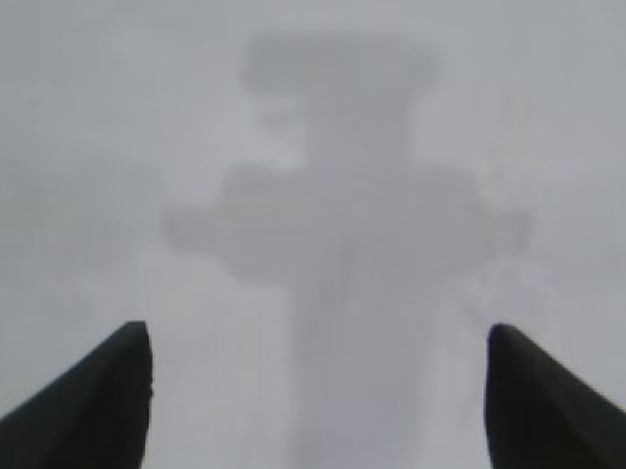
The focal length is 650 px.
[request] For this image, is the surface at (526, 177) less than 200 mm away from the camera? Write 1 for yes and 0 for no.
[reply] 0
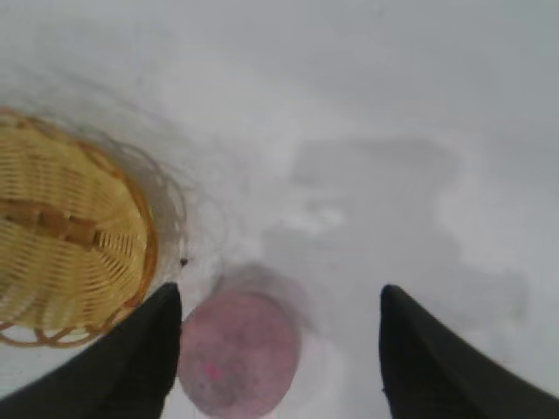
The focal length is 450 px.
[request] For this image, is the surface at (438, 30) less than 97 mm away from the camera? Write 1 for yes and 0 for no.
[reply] 0
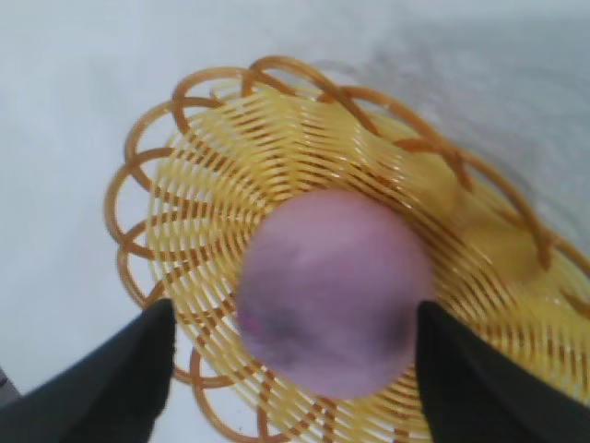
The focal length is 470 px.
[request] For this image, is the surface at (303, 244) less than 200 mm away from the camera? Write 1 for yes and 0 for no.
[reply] 1
